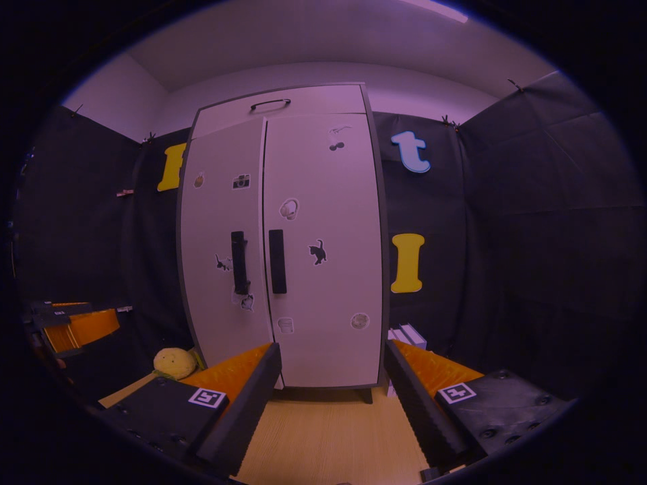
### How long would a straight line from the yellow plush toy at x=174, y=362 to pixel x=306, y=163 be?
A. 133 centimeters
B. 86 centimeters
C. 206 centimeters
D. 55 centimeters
B.

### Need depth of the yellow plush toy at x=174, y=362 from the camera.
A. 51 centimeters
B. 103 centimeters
A.

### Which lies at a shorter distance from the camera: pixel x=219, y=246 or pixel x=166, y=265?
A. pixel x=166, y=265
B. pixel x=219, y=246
B.

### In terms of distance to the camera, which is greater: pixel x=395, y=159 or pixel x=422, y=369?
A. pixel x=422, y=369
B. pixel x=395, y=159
B.

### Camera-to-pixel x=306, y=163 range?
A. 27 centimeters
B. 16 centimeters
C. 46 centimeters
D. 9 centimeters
C.

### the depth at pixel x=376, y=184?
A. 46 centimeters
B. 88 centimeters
A.

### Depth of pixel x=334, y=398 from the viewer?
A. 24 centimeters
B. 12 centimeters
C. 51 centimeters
C.

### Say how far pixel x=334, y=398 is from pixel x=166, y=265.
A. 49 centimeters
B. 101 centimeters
B.

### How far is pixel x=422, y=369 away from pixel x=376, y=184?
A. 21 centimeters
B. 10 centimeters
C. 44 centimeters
C.

